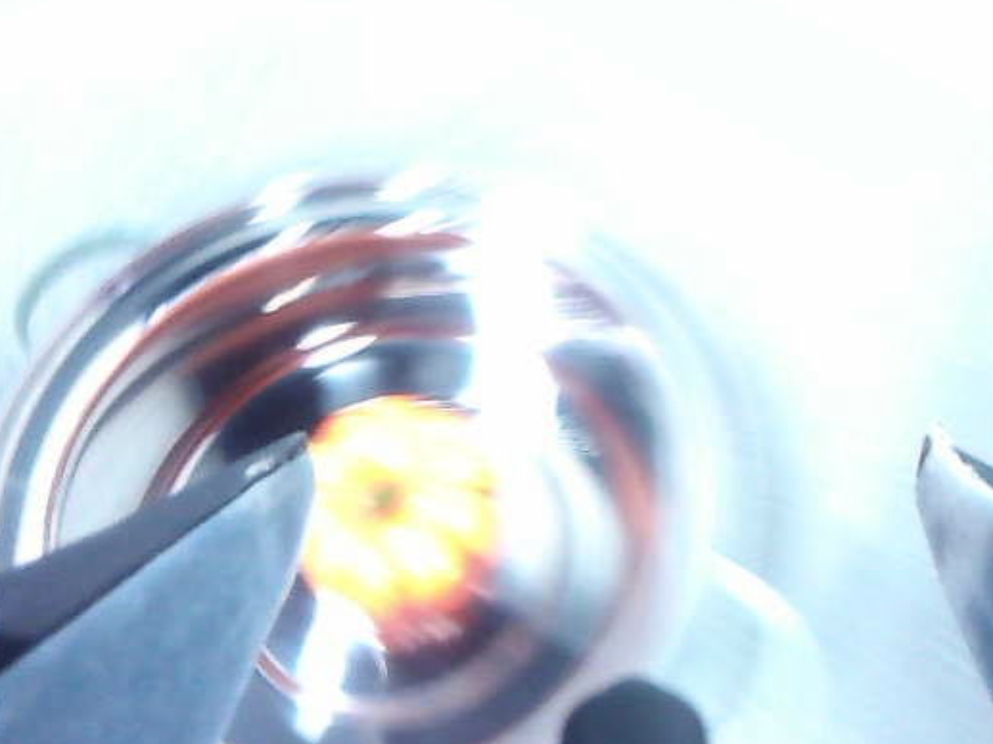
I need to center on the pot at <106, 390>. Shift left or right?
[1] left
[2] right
1
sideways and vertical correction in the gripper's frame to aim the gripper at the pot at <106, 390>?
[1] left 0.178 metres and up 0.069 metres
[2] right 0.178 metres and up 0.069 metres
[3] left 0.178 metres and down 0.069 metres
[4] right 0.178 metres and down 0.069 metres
3
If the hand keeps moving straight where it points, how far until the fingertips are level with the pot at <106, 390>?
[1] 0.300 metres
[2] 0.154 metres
2
